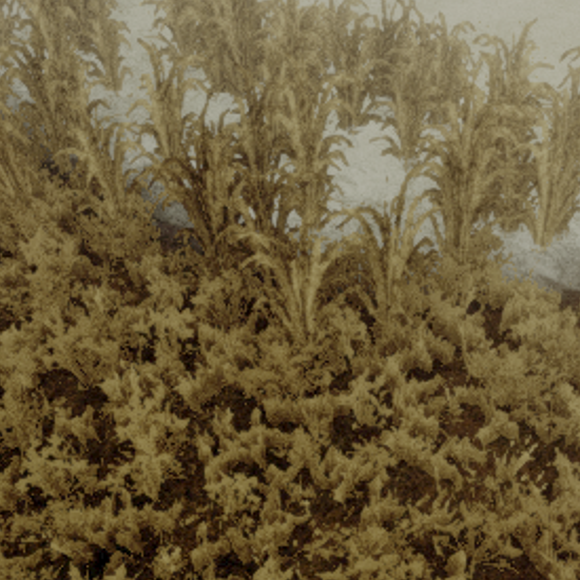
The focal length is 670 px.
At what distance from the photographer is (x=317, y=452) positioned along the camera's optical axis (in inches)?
215

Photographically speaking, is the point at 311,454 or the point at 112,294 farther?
the point at 112,294

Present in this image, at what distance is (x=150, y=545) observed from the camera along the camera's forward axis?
17.2 ft

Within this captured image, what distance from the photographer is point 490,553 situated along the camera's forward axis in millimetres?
4856

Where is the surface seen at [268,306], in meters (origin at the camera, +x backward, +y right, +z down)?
(-6.71, -0.15, 0.15)

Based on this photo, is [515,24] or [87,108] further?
[515,24]

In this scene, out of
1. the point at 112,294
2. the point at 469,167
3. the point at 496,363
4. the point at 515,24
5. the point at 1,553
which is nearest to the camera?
the point at 1,553

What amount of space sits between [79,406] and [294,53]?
4.80 m

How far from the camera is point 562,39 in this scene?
11209 millimetres

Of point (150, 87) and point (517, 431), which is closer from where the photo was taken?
point (517, 431)

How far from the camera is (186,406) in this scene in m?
6.00

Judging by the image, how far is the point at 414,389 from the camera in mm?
5532

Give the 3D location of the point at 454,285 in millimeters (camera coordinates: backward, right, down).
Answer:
(-6260, 1594, -45)

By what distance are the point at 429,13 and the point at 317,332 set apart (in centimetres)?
848

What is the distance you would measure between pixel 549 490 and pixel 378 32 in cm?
602

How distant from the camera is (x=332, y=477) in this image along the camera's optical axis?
5219mm

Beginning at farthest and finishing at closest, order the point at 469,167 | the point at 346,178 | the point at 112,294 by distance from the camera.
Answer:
the point at 346,178
the point at 112,294
the point at 469,167

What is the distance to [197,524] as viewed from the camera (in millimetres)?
5308

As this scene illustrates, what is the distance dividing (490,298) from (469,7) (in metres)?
8.15

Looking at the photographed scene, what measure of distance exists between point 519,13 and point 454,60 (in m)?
4.89

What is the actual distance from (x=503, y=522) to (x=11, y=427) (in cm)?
394

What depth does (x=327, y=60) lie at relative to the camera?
998cm

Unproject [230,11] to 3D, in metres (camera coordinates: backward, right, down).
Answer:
(-8.77, -0.69, -3.57)
